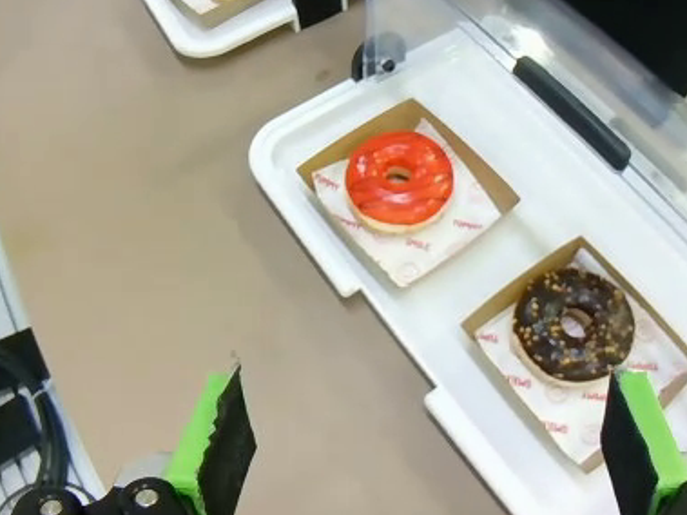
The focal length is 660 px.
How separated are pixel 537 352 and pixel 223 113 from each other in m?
0.370

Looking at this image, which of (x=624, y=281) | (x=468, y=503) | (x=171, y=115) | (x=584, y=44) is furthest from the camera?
(x=171, y=115)

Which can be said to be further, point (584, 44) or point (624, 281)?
point (624, 281)

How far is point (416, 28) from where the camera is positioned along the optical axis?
550mm

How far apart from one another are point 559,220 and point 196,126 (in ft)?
1.146

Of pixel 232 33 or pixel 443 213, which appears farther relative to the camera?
pixel 232 33

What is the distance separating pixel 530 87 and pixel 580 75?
0.116 ft

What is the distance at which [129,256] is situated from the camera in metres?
0.561

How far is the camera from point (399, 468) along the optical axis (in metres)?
0.464

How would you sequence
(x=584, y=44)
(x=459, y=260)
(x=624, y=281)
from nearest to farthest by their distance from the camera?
(x=584, y=44) → (x=624, y=281) → (x=459, y=260)

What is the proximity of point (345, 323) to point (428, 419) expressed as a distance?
3.94 inches

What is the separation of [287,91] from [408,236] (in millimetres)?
209

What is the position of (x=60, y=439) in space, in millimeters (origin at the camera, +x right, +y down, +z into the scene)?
(-294, 191, 625)

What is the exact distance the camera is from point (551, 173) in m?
0.555

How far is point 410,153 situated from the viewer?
0.539m

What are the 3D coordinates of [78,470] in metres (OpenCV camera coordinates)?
(-0.274, 0.220, 0.619)

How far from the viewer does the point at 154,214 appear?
1.896 ft

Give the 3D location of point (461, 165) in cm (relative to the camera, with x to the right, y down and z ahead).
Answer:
(10.0, -7.8, 54.9)

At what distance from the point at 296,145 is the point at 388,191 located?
10.4 centimetres

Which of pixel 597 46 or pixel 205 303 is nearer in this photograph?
pixel 597 46

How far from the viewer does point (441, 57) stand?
61.1 cm

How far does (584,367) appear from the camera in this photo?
0.448 m

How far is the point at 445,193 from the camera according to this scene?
523 millimetres
